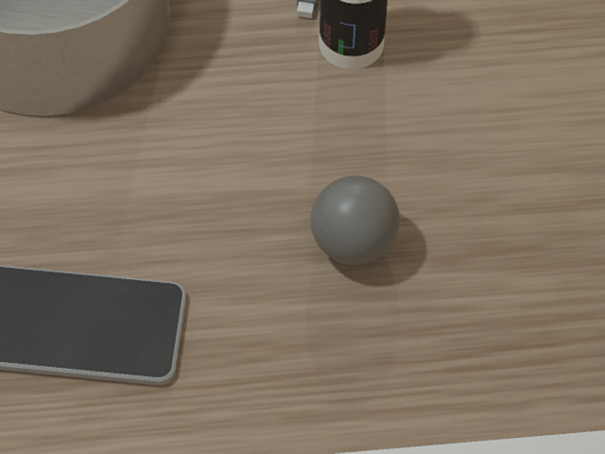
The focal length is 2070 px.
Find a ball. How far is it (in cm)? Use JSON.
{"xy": [354, 219], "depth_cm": 128.5}
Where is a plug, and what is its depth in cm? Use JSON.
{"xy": [305, 8], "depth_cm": 142.3}
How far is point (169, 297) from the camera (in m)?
1.305
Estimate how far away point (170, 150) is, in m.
1.371
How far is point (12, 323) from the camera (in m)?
1.294
